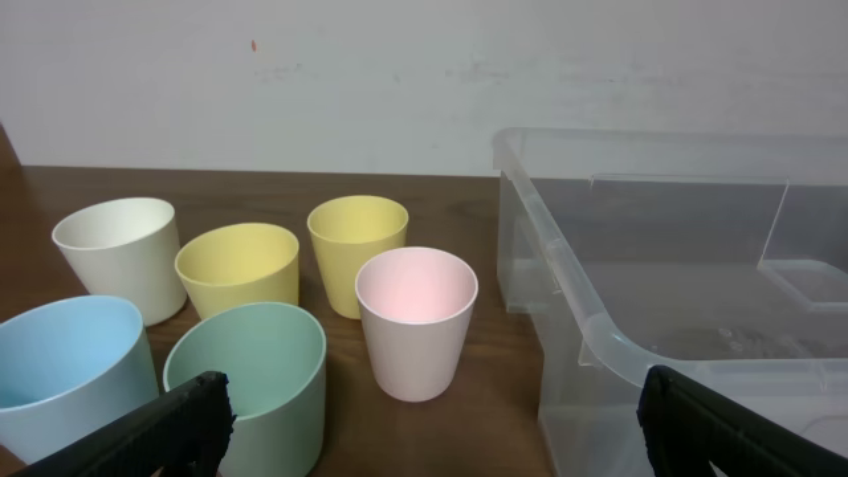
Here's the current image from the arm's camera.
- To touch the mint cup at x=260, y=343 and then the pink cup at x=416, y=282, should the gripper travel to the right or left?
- right
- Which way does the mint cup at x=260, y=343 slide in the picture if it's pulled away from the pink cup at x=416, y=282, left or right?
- left
